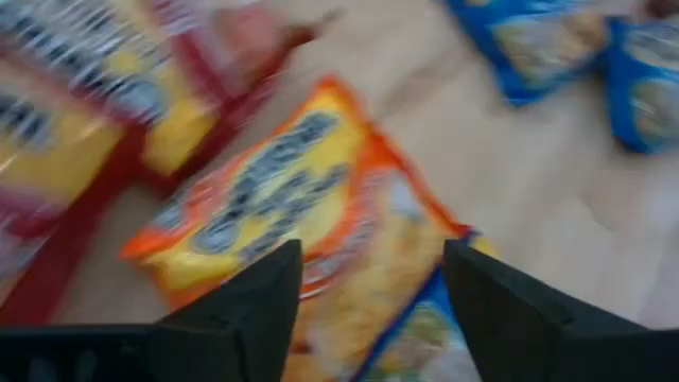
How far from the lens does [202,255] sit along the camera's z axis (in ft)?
0.418

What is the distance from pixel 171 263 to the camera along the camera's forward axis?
0.404 feet

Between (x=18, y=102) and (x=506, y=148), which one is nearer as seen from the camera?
(x=18, y=102)

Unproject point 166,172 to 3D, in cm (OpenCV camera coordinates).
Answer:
(-7.8, -1.0, 15.0)

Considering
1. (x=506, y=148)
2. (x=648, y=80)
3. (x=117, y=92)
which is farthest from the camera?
(x=648, y=80)

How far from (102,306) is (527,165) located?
0.893ft

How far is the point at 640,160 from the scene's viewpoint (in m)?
0.300

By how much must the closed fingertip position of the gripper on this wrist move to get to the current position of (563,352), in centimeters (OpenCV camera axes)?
(2.7, 0.7, -5.3)

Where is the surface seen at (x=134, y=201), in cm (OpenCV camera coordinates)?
(-9.7, 0.3, 15.9)

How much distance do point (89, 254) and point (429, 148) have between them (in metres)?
0.193

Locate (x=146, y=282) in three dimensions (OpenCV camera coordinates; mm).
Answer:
(-88, 40, 154)

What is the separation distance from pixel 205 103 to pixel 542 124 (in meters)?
0.248

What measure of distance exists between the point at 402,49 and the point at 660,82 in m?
0.216

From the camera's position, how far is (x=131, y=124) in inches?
5.54

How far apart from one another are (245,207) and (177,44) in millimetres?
83

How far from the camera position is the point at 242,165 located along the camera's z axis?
0.145m

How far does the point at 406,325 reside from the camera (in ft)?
0.564

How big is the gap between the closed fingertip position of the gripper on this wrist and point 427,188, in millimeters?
118

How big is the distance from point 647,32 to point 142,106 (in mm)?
408

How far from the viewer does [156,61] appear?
0.149 meters

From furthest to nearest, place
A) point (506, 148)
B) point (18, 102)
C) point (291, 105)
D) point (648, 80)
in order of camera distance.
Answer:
point (648, 80), point (506, 148), point (291, 105), point (18, 102)

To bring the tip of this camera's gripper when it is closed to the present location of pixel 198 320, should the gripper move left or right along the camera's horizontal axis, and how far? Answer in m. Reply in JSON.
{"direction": "left", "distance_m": 0.035}

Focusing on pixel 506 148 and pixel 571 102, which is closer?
pixel 506 148

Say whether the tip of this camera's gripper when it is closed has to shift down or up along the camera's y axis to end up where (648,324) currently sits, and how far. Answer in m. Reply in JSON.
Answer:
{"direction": "down", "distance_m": 0.078}

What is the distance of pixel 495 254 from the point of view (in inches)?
8.75

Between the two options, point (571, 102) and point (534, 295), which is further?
point (571, 102)

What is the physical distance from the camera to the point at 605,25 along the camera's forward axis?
0.275 m
